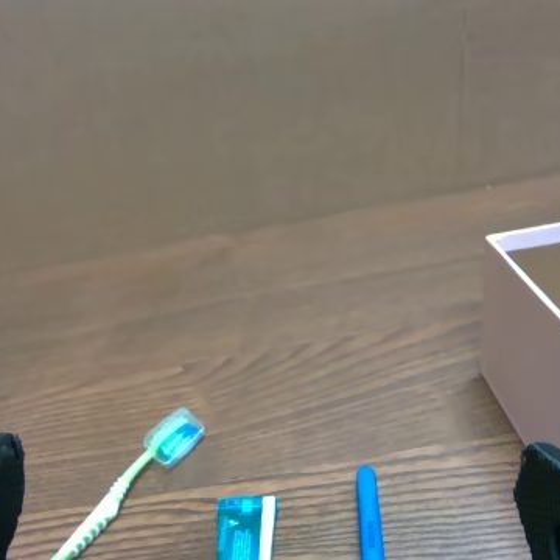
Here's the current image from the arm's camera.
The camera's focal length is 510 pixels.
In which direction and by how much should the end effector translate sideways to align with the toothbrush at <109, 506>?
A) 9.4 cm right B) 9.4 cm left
B

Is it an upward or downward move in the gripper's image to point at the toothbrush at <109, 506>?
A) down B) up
A

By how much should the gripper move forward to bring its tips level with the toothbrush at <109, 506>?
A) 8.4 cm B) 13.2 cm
B

